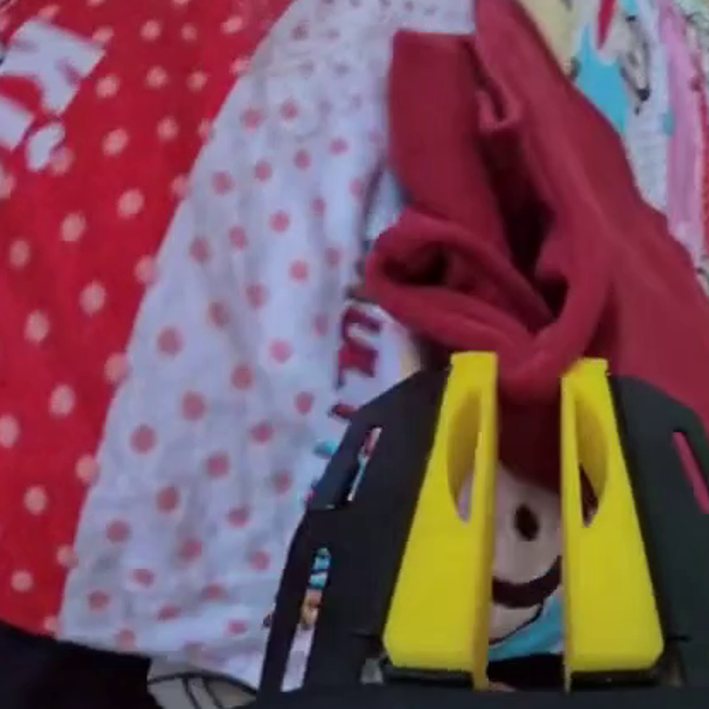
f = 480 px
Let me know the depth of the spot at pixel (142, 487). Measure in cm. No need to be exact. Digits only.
14

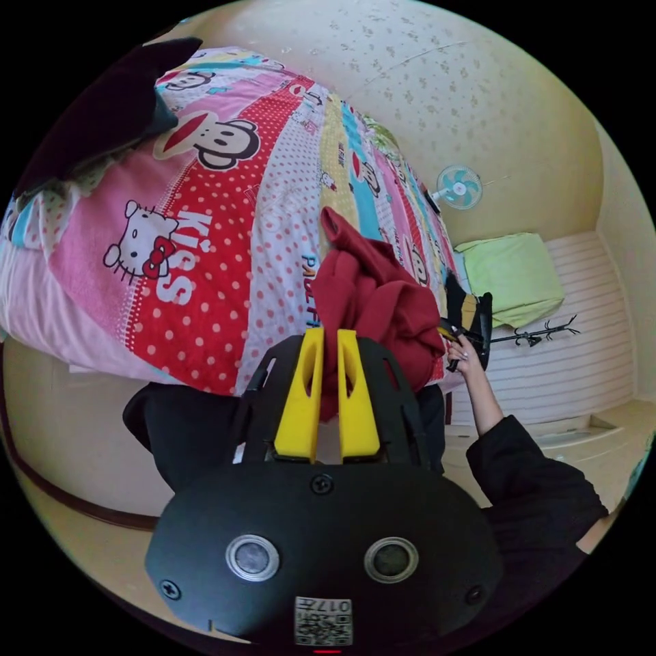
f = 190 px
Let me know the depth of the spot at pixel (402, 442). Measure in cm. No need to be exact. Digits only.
6

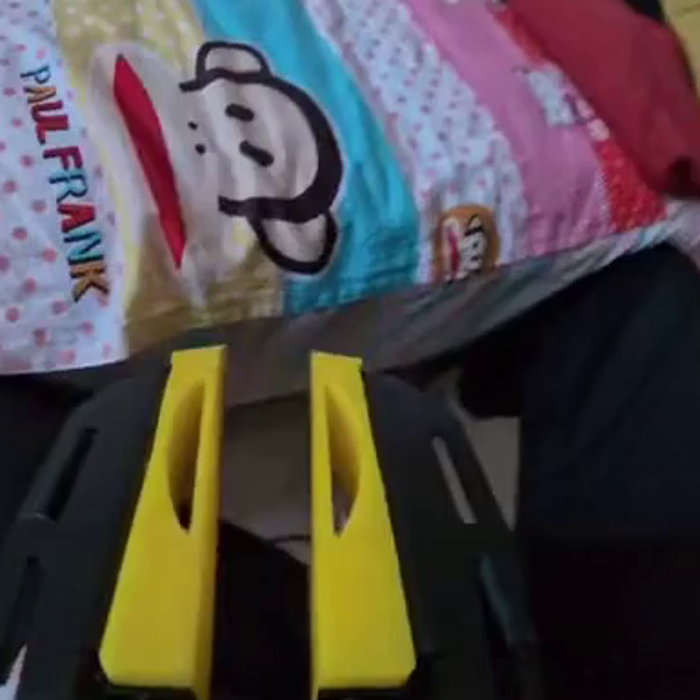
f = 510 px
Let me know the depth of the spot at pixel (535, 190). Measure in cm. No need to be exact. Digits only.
37

